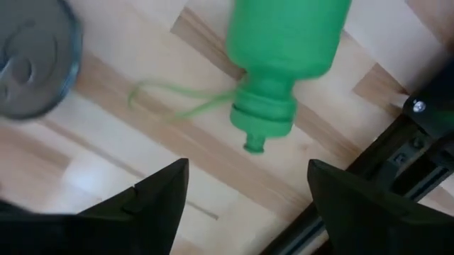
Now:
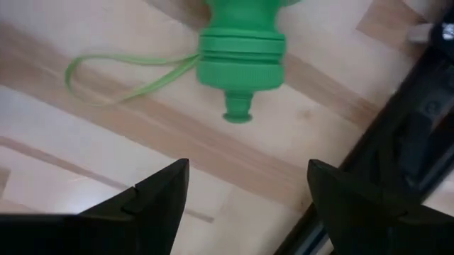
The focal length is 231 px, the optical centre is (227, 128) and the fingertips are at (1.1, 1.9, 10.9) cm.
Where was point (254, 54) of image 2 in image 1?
[272, 114]
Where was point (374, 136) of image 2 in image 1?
[353, 171]
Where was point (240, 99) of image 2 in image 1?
[258, 139]
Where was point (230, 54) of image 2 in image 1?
[256, 111]
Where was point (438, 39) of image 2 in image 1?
[409, 110]
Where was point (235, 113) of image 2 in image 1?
[253, 147]
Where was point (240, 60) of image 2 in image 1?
[262, 117]
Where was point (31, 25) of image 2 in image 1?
[111, 58]
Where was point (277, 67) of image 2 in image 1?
[287, 124]
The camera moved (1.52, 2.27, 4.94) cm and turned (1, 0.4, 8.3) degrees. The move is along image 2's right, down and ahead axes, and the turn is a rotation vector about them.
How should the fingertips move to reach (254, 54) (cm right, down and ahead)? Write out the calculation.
Match in image 1: (272, 114)
Lens distortion: small
With the camera's turn undone = (272, 114) rotated by (-1, -0.4, -8.3) degrees = (268, 112)
Disparity in y = 112 - 54 = 58 px
Pixels from centre = 112 - 128 = -16 px
Depth = (focal length * move down - pixels from centre * move ahead) / disparity = (231 * 2.27 - (-16) * 4.94) / 58 = (524.37 - (-79.04)) / 58 = 603.41 / 58 = 10.4 cm
Right of the camera = (x - centre x) * depth / focal length = (254 - 227) * 10.4 / 231 = 1.2 cm
Down from the camera = (y - centre y) * depth / focal length = (54 - 128) * 10.4 / 231 = -3.3 cm
From the fingertips = (right, down, depth) - fingertips = (1.2, -3.3, 10.4) - (1.1, 1.9, 10.9) = (0.1, -5.2, -0.5) cm
Would closing now pinch that exact spot? no
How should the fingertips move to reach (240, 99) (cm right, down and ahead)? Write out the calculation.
Match in image 1: (258, 139)
Lens distortion: small
With the camera's turn undone = (258, 139) rotated by (-1, -0.4, -8.3) degrees = (258, 139)
Disparity in y = 139 - 99 = 40 px
Pixels from centre = 139 - 128 = 11 px
Depth = (focal length * move down - pixels from centre * move ahead) / disparity = (231 * 2.27 - 11 * 4.94) / 40 = (524.37 - 54.34) / 40 = 470.03 / 40 = 11.8 cm
Right of the camera = (x - centre x) * depth / focal length = (240 - 227) * 11.8 / 231 = 0.7 cm
Down from the camera = (y - centre y) * depth / focal length = (99 - 128) * 11.8 / 231 = -1.5 cm
From the fingertips = (right, down, depth) - fingertips = (0.7, -1.5, 11.8) - (1.1, 1.9, 10.9) = (-0.4, -3.4, 0.9) cm
Would closing now pinch that exact spot? no
